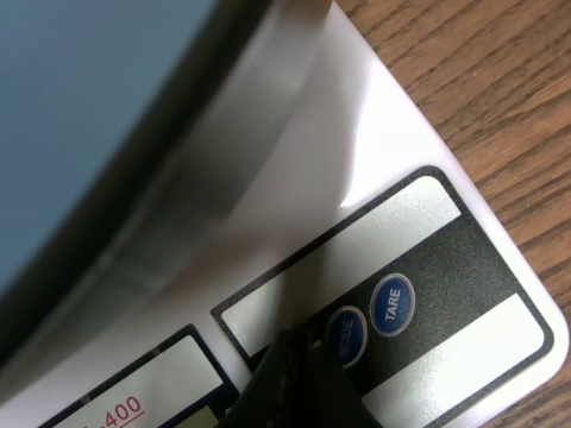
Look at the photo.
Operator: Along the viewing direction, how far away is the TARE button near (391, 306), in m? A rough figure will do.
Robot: Roughly 0.10 meters.
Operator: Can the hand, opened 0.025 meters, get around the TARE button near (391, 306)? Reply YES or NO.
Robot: YES.
